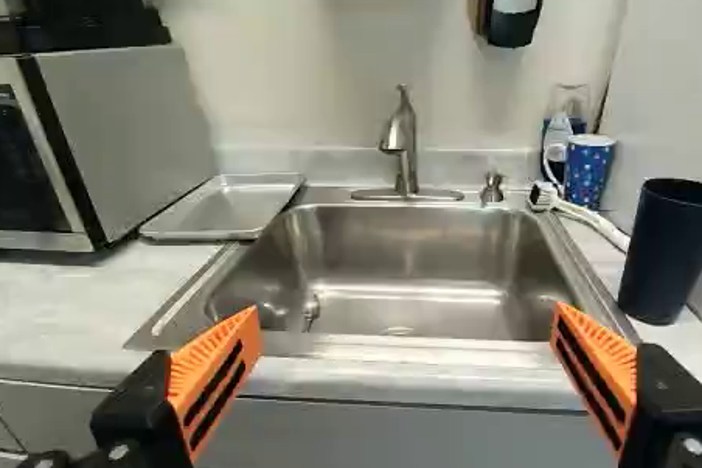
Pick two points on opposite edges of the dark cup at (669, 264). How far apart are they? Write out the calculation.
Physical span ~ 18.2 cm
Opposite edges: (655, 324), (691, 181)
Span in pixels = sqrt((691 - 655)**2 + (324 - 181)**2) = 147 px
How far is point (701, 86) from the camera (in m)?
0.488
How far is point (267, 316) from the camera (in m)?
0.704
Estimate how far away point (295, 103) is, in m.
0.879
